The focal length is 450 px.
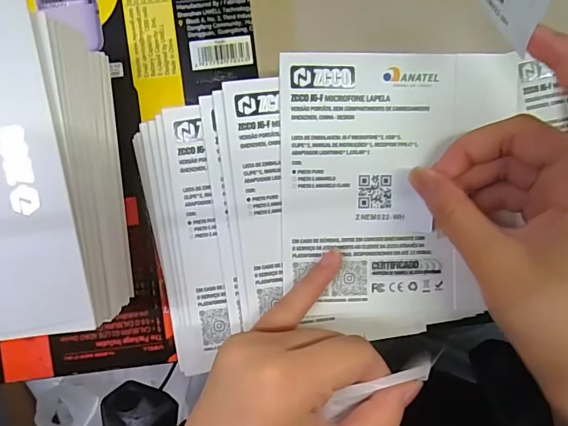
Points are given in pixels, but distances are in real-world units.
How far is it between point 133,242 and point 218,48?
0.348 ft

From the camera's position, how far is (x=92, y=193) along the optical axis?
188mm

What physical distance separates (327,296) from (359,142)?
0.240 ft

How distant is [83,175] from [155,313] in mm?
83

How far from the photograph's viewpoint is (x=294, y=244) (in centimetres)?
20.5

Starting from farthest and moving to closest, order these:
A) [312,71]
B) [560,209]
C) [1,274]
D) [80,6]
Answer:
[80,6]
[312,71]
[1,274]
[560,209]

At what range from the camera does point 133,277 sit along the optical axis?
0.229 metres

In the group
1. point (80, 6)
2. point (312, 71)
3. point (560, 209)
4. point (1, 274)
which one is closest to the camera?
point (560, 209)

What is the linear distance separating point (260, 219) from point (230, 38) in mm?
93

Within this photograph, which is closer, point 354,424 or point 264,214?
point 354,424

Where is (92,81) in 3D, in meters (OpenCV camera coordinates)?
(-0.084, -0.058, 0.201)

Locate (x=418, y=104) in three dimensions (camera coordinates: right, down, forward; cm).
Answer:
(6.2, -5.0, 20.3)

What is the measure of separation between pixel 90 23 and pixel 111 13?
1.1 centimetres

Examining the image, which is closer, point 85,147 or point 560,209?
point 560,209

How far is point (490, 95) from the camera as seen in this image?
0.201m

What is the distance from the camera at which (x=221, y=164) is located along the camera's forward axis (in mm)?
206

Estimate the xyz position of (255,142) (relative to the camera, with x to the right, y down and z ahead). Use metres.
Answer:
(-0.013, -0.032, 0.203)

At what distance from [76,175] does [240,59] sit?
0.097 m

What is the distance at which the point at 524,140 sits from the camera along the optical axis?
173mm

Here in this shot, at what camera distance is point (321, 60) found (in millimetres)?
198

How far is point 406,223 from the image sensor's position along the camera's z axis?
0.677 feet

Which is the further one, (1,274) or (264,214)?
(264,214)
